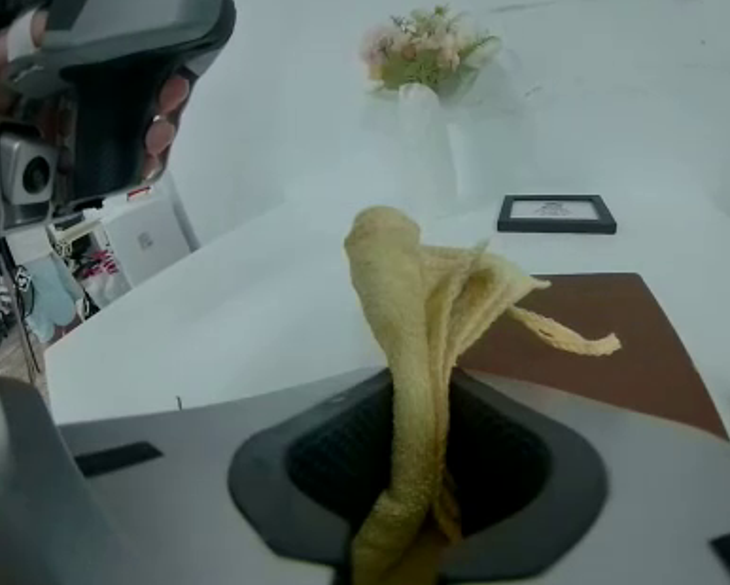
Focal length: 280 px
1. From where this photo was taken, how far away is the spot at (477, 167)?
approximately 16.8 inches
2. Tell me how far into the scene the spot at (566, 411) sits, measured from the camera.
approximately 2.7 inches
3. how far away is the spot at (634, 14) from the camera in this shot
approximately 6.1 inches
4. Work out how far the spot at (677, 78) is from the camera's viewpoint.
approximately 6.7 inches
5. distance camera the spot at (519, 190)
approximately 16.2 inches
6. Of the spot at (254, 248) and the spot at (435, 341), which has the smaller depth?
the spot at (435, 341)
